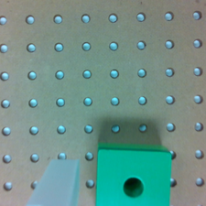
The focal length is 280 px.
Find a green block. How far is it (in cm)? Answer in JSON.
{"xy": [134, 174], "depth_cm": 22.8}
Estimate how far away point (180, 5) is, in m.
0.26
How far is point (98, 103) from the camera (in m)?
0.26
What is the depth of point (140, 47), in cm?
25.9
